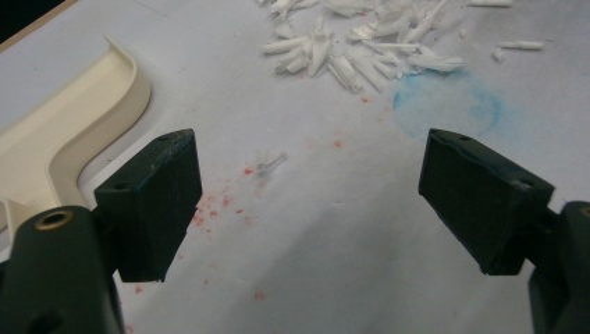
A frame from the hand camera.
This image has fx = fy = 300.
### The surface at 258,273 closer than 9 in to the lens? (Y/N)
Y

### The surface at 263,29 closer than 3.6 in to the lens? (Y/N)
N

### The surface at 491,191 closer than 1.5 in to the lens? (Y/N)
N

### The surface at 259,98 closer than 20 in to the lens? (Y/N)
Y

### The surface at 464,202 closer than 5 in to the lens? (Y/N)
Y

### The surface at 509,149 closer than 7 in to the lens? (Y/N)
Y

